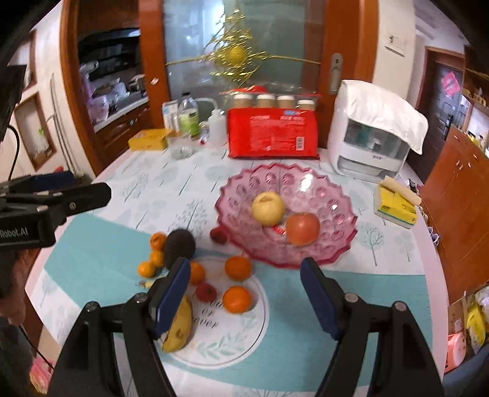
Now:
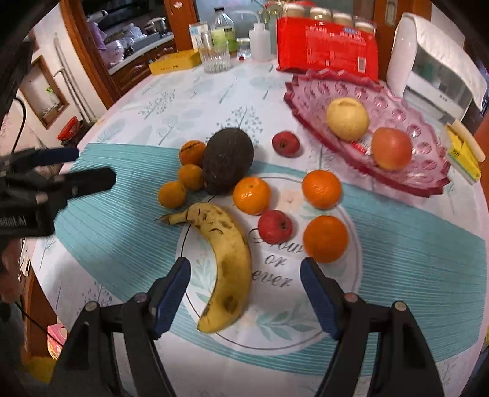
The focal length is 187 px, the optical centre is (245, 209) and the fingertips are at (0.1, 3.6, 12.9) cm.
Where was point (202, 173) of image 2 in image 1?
[163, 258]
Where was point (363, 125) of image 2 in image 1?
[278, 215]
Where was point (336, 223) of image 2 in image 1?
[243, 291]
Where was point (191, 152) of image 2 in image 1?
[157, 242]
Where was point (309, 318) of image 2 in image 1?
[230, 347]
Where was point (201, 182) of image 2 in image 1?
[164, 263]
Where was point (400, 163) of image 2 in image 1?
[308, 240]
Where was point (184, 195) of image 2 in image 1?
[154, 270]
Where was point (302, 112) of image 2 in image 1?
[226, 216]
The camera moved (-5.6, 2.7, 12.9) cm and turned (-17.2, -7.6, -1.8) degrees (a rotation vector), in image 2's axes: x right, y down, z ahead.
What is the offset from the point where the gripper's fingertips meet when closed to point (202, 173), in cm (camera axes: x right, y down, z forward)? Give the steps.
Match in image 1: (163, 258)
Lens distortion: too large to triangulate
Depth by eye ≈ 20.8 cm
Right of the camera ≈ -5.0 cm
Down from the camera ≈ -4.2 cm
From the fingertips = (right, down, depth) - fingertips = (-5.0, -4.2, 20.8) - (0.1, 3.6, 12.9) = (-5.1, -7.8, 7.9) cm
Between the fingers? no
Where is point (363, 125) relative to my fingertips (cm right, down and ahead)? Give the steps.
Match in image 1: (278, 215)
Lens distortion: too large to triangulate
Depth by eye ≈ 20.2 cm
Right of the camera ≈ 16.5 cm
Down from the camera ≈ -11.8 cm
From the fingertips = (right, down, depth) - fingertips = (16.5, -11.8, 20.2) - (0.1, 3.6, 12.9) = (16.4, -15.4, 7.3) cm
Between the fingers? no
